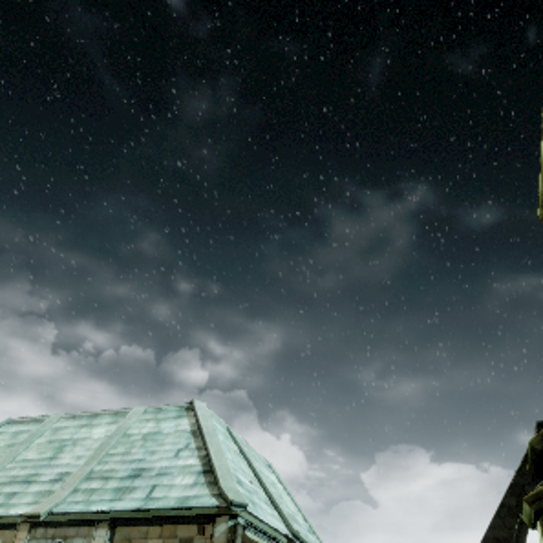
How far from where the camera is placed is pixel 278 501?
82.5ft

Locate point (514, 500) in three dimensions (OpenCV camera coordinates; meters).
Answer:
(10.02, 9.46, 22.10)

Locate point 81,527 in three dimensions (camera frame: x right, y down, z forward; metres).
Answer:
(-6.37, 8.83, 19.88)

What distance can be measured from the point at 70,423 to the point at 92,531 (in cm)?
872

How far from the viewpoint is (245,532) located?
62.2ft

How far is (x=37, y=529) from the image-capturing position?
805 inches

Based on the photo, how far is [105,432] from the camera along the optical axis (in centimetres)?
2578

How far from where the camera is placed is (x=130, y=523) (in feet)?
63.3

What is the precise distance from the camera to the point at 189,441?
23.2 m

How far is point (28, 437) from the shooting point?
26.8 metres

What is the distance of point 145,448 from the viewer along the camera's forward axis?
23.5 m

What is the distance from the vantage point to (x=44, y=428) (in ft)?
89.6

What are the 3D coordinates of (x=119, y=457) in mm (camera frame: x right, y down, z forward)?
(-5897, 7540, 23308)
